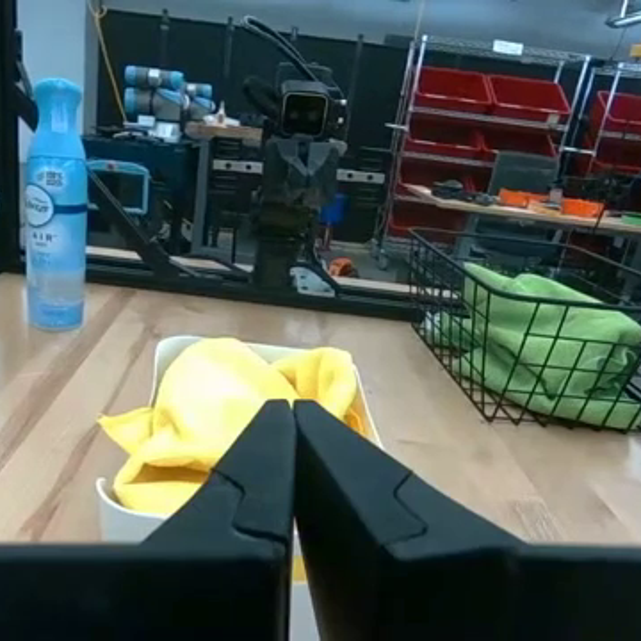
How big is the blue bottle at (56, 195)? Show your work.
Actual size ~ 23.7 cm
Opposite edges: (56, 79), (56, 328)
Size in pixels = 328 - 79 = 249 px
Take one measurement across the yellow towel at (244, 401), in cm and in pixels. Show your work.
Actual size ~ 14.5 cm
Opposite edges: (126, 451), (349, 357)
Size in pixels = sqrt((349 - 126)**2 + (451 - 357)**2) = 242 px
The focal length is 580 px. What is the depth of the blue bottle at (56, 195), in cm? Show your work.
Distance = focal length * actual size / size in pixels = 580 * 23.7 / 249 = 55.2 cm
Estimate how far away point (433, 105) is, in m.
3.76
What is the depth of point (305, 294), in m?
0.75
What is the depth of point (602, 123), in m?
3.83
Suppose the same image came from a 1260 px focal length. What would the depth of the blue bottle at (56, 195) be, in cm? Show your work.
Distance = focal length * actual size / size in pixels = 1260 * 23.7 / 249 = 119.9 cm
